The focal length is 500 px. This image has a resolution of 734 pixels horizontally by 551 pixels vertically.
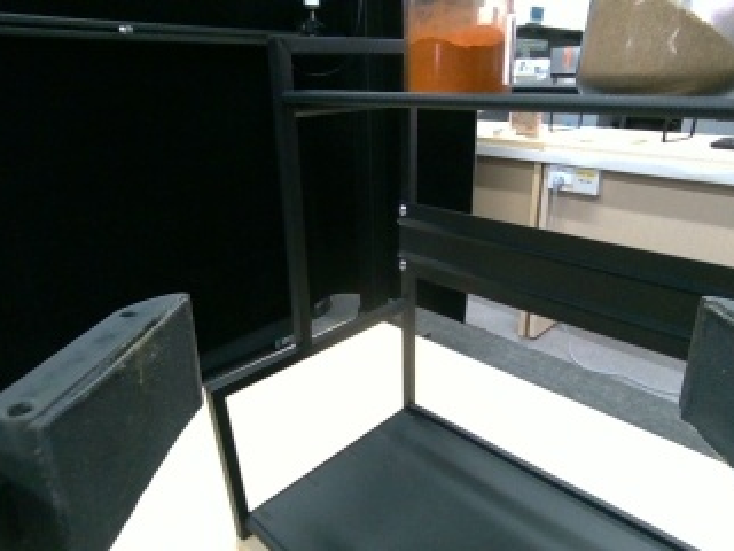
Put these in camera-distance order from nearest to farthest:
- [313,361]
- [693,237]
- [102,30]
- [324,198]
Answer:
[313,361], [102,30], [693,237], [324,198]

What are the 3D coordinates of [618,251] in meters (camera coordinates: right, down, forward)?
(0.149, -0.014, 0.288)

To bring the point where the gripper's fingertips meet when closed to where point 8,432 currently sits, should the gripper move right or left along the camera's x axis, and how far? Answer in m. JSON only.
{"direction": "left", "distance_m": 0.054}

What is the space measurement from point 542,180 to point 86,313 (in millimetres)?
1381

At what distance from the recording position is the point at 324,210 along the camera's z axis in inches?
67.08

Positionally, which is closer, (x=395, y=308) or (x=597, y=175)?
(x=395, y=308)

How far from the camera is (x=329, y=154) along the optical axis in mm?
1646

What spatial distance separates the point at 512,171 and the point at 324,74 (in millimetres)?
697

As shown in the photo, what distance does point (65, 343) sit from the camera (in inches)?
48.89

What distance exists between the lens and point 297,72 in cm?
148.4

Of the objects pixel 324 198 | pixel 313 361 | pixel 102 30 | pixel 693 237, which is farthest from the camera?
pixel 324 198

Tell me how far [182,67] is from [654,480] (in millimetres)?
1304

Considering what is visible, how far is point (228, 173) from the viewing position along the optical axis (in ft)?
4.689

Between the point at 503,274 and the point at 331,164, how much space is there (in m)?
1.374

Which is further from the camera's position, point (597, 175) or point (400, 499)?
point (597, 175)

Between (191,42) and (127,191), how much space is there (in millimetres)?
399

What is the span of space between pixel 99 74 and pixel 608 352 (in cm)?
170.2

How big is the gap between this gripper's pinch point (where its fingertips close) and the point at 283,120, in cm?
22.6

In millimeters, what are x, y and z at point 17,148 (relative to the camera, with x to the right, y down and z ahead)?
(-725, -265, 1068)

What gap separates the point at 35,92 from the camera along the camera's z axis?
1.066 m

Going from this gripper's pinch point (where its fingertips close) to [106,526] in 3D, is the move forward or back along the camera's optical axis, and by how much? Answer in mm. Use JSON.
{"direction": "back", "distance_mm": 42}

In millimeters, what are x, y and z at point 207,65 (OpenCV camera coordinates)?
(-409, -542, 1303)

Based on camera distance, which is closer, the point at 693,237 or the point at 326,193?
the point at 693,237

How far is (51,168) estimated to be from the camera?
1120 mm

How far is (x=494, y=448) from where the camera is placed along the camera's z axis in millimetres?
426

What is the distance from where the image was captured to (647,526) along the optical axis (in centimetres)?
35.3

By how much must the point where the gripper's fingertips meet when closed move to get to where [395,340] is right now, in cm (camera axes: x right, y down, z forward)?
(2.4, 7.9, 54.1)
